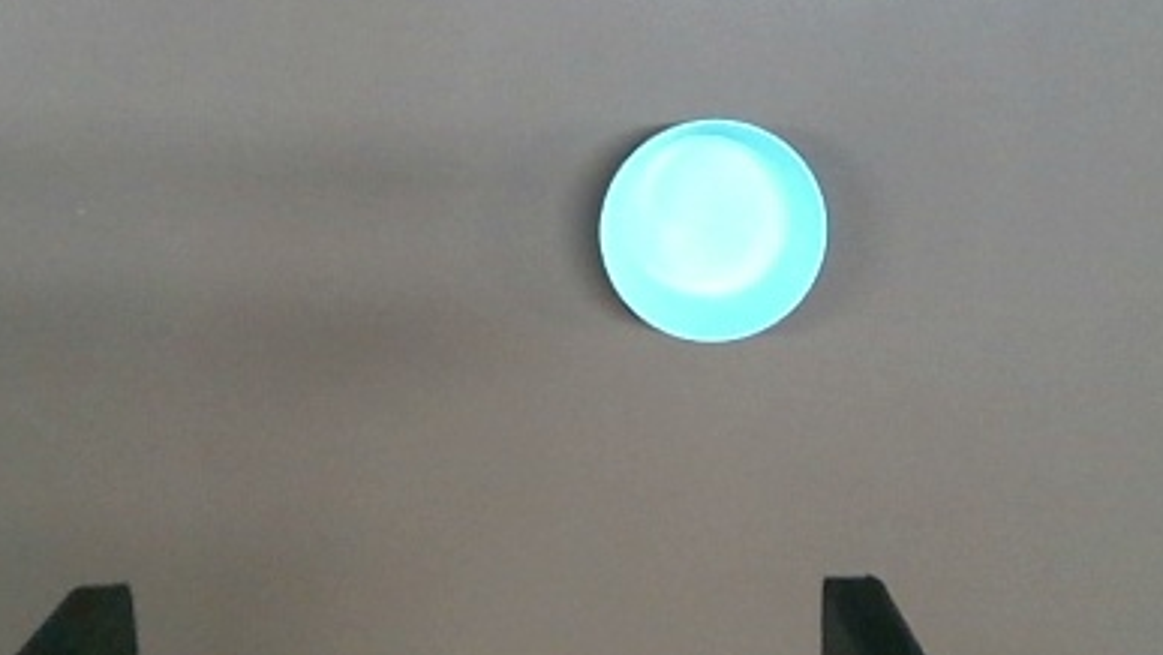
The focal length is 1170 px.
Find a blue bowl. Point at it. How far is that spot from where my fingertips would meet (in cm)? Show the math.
Where the fingertips would meet: at (481, 599), depth ≈ 16.4 cm
Blue bowl: at (713, 229), depth ≈ 65.1 cm
Ahead = object depth − fingertip depth = 65.1 − 16.4 = 48.7 cm
Right of the fingertips ≈ 9.8 cm
Down from the fingertips ≈ -3.0 cm
Distance = √(ahead² + right² + down²) = √(48.7² + 9.8² + (-3.0)²) = 49.8 cm
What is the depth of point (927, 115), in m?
0.65
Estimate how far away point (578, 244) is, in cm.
66.4
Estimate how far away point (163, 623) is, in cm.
70.3
